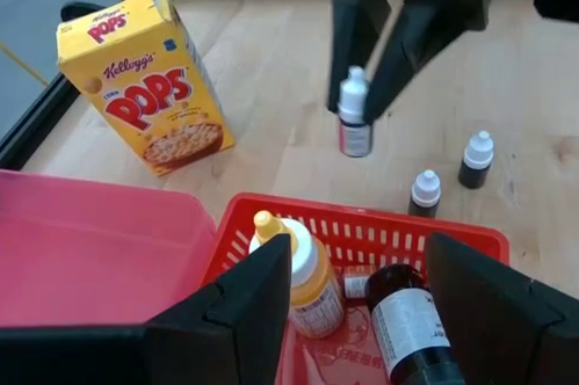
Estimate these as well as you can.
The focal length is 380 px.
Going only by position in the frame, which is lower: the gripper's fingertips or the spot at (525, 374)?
The spot at (525, 374)
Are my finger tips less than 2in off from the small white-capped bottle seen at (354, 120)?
No
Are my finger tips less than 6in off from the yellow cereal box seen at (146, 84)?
No
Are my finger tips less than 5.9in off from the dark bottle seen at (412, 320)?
Yes
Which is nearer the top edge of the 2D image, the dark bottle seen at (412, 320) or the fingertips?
The fingertips
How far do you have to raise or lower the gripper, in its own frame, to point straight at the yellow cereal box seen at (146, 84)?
Up 1.2in
